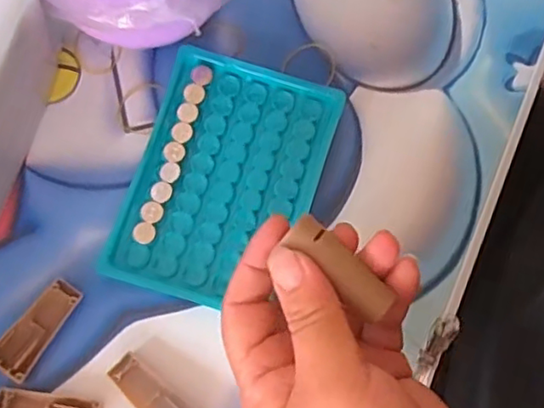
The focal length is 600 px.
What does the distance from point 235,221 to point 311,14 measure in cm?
13.5

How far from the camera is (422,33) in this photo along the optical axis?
35.1cm

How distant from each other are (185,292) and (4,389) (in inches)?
3.78

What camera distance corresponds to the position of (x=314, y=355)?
0.212 metres

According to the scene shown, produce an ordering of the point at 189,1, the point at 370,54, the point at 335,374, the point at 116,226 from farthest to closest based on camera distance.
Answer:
the point at 370,54 > the point at 116,226 > the point at 189,1 > the point at 335,374

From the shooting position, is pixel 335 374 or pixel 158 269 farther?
pixel 158 269

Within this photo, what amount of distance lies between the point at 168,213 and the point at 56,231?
0.059m

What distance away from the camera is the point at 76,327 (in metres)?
0.294

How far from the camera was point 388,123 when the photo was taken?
0.338 meters

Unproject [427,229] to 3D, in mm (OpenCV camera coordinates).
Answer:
(81, 13, 318)

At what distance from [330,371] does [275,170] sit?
0.135 meters

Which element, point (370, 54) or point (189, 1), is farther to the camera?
point (370, 54)

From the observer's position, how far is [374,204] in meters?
0.323

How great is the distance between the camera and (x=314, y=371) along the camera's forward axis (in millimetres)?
210

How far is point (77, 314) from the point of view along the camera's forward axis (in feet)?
0.969

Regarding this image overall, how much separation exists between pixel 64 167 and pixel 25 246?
4.7 centimetres

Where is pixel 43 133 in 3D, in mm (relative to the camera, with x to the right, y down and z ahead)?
(-125, -39, 326)

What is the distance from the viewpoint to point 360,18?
1.162 ft

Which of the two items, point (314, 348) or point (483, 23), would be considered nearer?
point (314, 348)

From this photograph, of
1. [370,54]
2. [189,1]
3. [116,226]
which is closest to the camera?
[189,1]

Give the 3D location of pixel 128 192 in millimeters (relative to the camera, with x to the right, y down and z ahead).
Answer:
(-76, -6, 316)

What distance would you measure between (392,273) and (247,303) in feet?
0.198

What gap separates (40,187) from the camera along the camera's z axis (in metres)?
0.317
